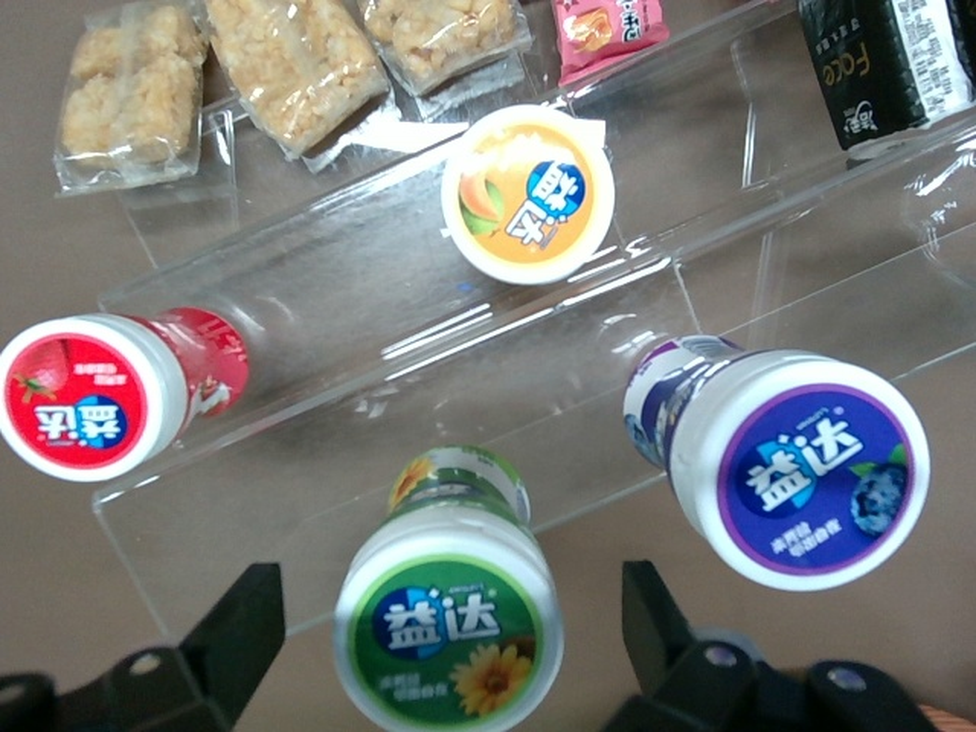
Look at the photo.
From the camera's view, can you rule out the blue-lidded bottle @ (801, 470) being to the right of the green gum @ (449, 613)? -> No.
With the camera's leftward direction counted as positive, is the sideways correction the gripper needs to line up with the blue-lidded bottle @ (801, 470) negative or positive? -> Negative.
